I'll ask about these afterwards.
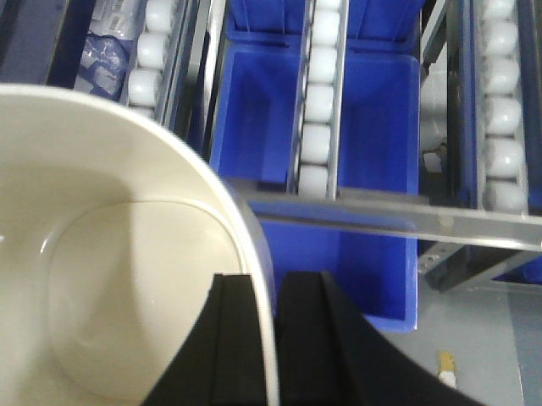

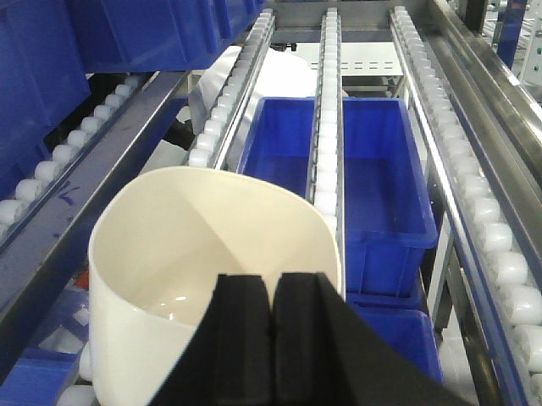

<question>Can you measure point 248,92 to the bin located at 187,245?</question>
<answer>Around 41.7 cm</answer>
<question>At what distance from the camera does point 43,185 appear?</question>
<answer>Around 46.8 cm</answer>
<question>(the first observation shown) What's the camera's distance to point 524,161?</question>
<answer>Around 36.5 cm</answer>
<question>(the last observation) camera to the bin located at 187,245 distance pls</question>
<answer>Around 31.5 cm</answer>
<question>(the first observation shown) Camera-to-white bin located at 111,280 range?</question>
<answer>Around 17.5 cm</answer>
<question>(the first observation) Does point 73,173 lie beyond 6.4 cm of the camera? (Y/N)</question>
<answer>Y</answer>
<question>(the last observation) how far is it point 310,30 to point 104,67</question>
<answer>Around 52.5 cm</answer>
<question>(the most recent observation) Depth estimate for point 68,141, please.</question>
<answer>Around 52.7 cm</answer>
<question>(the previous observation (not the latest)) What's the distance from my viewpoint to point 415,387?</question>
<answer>Around 7.0 cm</answer>
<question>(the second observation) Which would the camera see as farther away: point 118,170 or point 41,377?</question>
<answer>Point 41,377</answer>
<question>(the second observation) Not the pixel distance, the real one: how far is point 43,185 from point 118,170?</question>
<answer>Around 9.5 cm</answer>
